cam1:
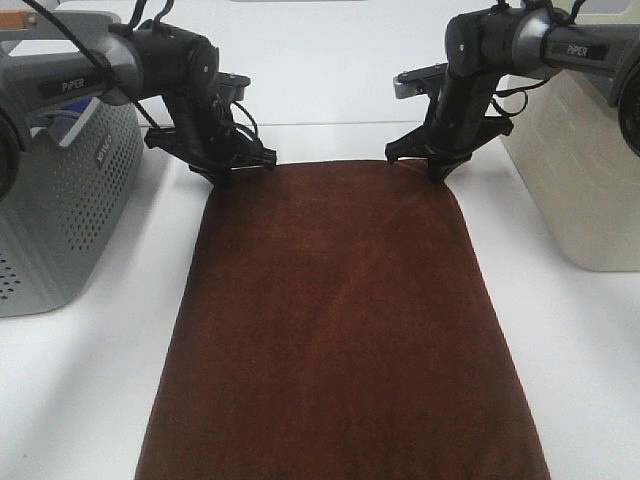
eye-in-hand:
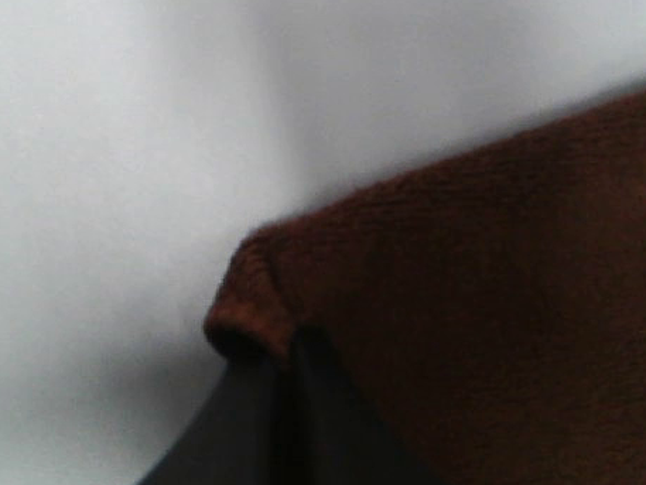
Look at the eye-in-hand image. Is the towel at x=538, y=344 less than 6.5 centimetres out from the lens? no
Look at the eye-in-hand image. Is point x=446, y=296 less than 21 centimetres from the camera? yes
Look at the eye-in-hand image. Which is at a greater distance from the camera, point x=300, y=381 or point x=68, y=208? point x=68, y=208
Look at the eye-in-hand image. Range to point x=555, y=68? around 13.1 centimetres
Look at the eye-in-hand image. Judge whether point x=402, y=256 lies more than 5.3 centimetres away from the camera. yes
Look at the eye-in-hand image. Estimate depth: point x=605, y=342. around 12.9 centimetres
